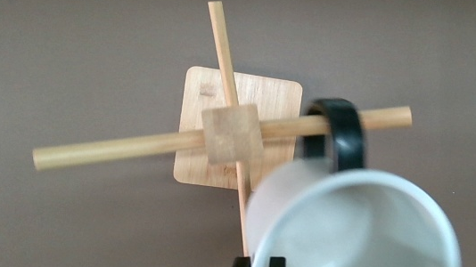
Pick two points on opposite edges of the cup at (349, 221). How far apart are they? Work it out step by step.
Physical size ~ 10.1 cm
Edge pixels: (246, 218), (450, 224)
Size in the image = sqrt((450 - 246)**2 + (224 - 218)**2) = 204 px
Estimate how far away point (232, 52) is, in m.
0.480
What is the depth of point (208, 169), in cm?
47.3
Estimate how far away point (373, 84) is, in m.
0.504
